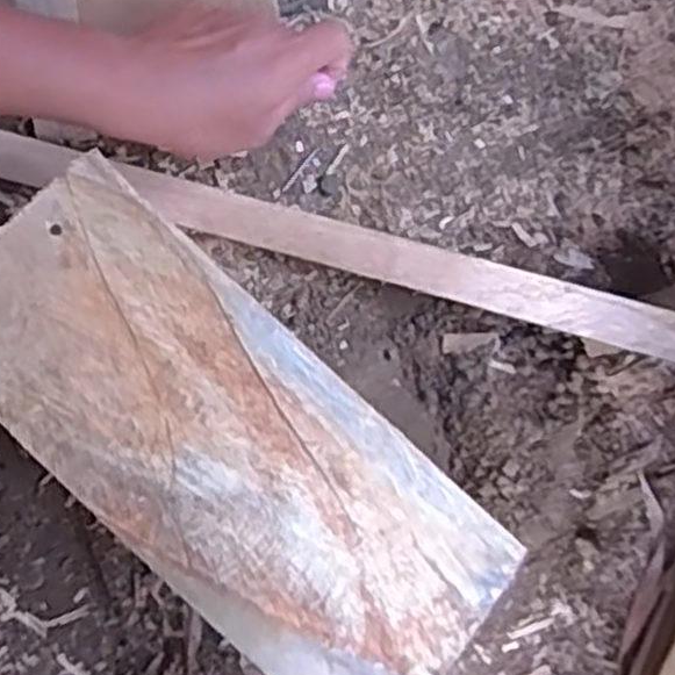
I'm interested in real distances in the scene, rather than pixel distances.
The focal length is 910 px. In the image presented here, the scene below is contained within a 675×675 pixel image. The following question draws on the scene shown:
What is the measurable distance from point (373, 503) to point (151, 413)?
0.106 meters

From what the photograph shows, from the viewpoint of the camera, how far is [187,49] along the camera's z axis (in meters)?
0.447

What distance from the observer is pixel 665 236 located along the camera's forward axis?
560mm

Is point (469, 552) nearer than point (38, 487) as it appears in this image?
Yes

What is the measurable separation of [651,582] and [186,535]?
0.284 m

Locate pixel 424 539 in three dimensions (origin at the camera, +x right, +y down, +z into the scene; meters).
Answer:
(0.038, 0.088, 0.409)

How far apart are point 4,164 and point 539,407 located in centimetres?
35.5

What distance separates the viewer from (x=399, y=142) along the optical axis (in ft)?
1.854

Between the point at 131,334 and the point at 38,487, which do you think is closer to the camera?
the point at 131,334

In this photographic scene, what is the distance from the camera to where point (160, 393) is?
405 millimetres

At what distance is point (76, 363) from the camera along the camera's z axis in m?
0.403

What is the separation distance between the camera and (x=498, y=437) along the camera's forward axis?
0.545 m

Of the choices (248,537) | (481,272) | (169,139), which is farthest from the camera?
(481,272)

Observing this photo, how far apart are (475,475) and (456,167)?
18.8 centimetres

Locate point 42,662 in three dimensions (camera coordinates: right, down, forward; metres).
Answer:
(-0.167, 0.183, 0.524)

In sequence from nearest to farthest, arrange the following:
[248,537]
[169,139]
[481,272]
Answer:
[248,537]
[169,139]
[481,272]

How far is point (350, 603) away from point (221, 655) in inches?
6.16

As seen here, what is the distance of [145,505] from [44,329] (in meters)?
0.090

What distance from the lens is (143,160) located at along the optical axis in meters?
0.548

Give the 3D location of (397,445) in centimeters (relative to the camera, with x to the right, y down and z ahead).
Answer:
(2.7, 4.8, 41.8)

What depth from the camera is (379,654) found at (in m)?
0.401

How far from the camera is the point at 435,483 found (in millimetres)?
418

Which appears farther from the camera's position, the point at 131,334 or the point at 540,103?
the point at 540,103
